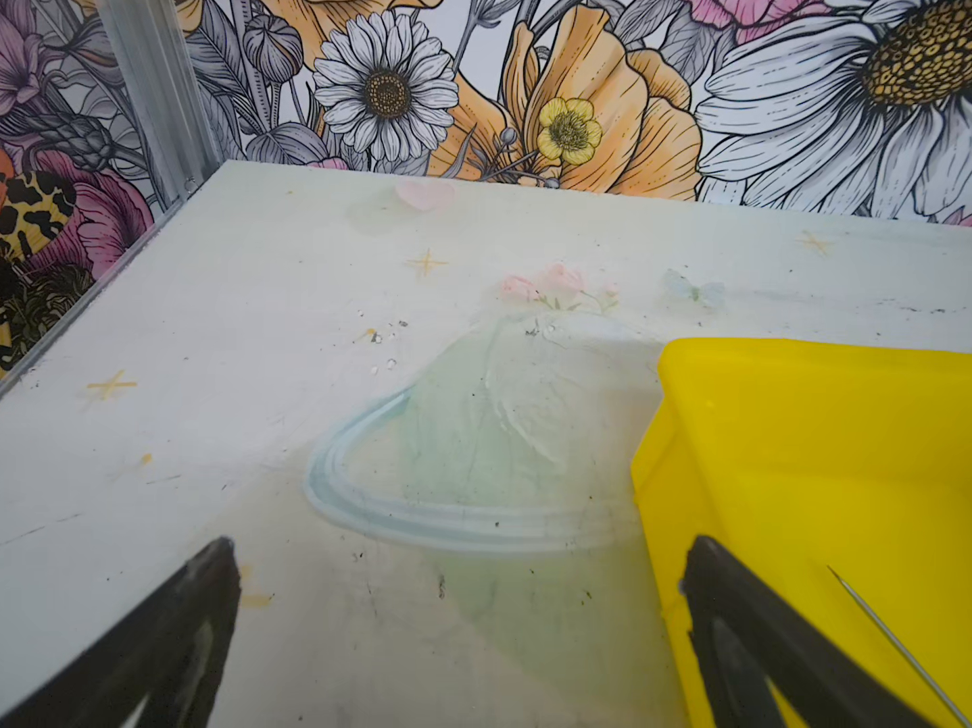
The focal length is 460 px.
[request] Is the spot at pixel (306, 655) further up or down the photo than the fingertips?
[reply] down
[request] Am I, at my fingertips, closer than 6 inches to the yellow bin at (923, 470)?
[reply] no
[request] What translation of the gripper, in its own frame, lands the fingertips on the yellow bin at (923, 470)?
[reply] 8.5 inches right, then 2.8 inches down, then 3.7 inches forward
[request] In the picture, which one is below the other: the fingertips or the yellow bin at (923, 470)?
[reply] the fingertips
